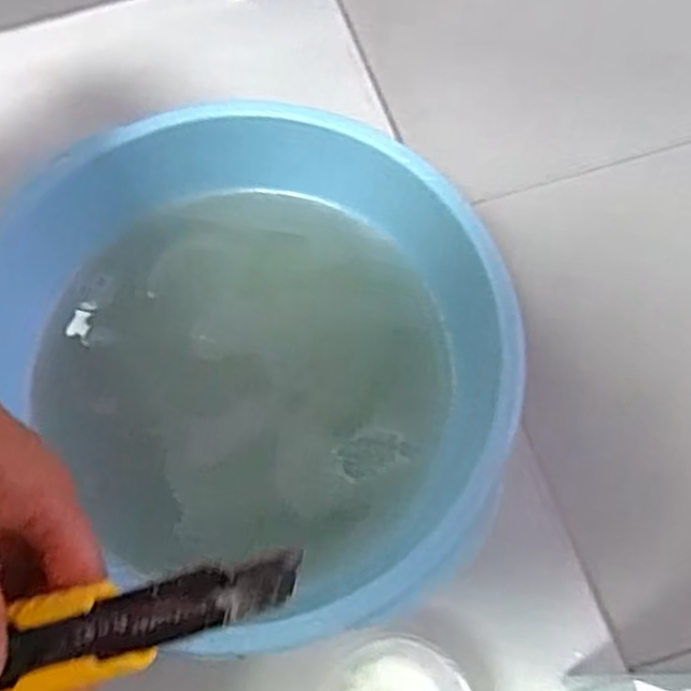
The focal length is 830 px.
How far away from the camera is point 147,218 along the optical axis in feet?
1.675

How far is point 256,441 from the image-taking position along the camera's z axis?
478 millimetres

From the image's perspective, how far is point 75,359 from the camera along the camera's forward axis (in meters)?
0.496

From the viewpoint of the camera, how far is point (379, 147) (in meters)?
0.473

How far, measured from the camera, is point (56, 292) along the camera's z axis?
0.501m

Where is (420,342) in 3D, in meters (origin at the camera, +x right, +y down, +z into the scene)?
(0.042, -0.003, 0.482)

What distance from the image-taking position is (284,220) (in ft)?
1.712

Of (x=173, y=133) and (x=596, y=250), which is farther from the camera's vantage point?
(x=596, y=250)

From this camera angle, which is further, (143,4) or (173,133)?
(143,4)

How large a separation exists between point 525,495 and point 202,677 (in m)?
0.204

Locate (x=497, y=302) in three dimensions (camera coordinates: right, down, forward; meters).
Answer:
(0.080, -0.024, 0.446)

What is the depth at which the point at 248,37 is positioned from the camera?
625 millimetres

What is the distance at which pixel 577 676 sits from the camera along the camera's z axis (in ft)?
1.511

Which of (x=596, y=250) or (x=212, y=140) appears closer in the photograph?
(x=212, y=140)

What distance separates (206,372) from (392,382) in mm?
111

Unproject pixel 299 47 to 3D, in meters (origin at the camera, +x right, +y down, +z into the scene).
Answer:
(-0.036, -0.229, 0.619)

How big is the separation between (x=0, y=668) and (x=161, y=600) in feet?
0.182

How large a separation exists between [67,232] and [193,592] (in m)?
0.298

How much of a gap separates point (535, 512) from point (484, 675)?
90 mm

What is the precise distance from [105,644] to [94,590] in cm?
1.8

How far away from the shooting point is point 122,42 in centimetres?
62.7
